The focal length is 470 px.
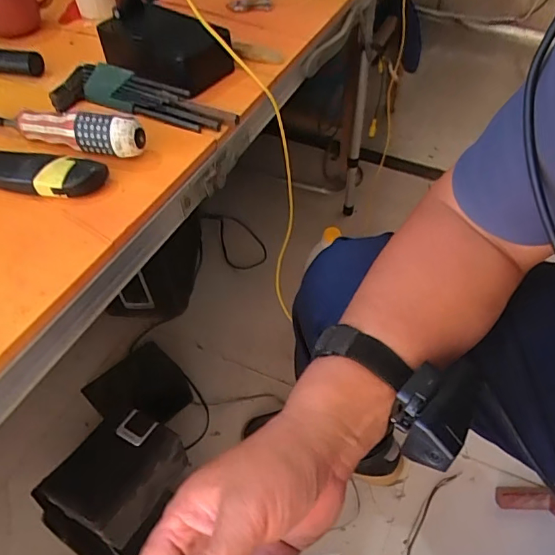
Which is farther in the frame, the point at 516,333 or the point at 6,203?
the point at 6,203

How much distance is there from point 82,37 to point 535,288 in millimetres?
549

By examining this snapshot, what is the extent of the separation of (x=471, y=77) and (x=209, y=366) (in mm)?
1209

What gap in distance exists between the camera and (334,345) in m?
0.295

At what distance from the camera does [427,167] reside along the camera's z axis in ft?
4.205

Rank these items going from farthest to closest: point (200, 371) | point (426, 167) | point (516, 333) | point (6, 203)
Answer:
point (426, 167) > point (200, 371) > point (6, 203) > point (516, 333)

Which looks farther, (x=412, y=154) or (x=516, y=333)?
(x=412, y=154)

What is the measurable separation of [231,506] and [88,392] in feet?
2.092

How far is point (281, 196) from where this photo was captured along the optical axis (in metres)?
1.252

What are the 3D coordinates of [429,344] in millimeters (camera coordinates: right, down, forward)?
(99, 44, 296)

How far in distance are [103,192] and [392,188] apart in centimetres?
92.4

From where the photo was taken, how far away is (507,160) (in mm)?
285

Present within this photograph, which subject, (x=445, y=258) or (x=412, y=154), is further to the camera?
(x=412, y=154)

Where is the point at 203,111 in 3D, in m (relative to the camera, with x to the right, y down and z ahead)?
(-0.067, -0.150, 0.471)

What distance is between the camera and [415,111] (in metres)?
1.399

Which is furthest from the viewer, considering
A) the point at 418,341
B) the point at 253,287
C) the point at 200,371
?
the point at 253,287

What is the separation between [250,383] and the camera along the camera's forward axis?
913mm

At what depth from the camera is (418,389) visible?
268 mm

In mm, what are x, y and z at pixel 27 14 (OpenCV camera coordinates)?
(-265, -274, 571)

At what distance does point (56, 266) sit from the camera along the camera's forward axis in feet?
1.146

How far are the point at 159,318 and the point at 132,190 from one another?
60.8cm

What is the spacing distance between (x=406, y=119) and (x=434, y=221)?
115.4 cm

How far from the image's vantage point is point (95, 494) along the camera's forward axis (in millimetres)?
564
